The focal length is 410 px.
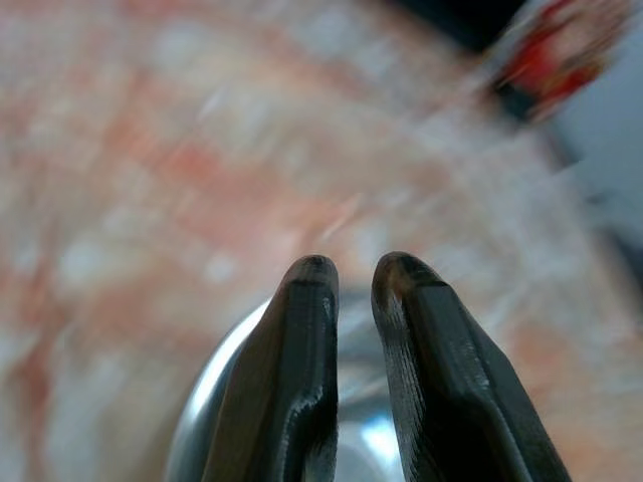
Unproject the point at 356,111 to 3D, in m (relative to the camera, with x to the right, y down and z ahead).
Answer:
(0.034, -0.138, 0.438)

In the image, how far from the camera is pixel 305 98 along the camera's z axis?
40.1cm

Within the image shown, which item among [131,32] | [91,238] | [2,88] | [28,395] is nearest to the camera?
[28,395]

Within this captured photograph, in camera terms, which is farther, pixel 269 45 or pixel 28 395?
pixel 269 45

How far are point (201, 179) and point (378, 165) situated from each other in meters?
0.184

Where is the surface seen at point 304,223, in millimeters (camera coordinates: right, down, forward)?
(-14, -12, 287)

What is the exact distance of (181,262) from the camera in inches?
8.73

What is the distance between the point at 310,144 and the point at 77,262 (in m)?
0.214

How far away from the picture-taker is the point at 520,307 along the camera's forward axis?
35.6 cm

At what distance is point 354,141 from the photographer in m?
0.396

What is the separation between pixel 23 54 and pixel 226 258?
0.192 meters

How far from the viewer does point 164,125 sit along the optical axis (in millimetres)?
281

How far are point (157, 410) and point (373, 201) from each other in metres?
0.232

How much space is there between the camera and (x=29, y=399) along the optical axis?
6.09 inches

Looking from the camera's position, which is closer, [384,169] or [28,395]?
[28,395]

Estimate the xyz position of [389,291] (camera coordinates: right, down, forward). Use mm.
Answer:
(13, 10, 83)

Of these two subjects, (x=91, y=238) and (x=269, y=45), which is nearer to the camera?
(x=91, y=238)

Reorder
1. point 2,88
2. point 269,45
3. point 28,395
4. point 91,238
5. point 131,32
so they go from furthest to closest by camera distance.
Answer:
1. point 269,45
2. point 131,32
3. point 2,88
4. point 91,238
5. point 28,395

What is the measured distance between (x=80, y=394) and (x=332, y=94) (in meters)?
0.364

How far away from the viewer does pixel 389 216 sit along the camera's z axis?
0.344 meters

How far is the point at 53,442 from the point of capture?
150mm

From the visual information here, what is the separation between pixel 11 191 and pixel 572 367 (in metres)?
0.408

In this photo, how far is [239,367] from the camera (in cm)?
6.5
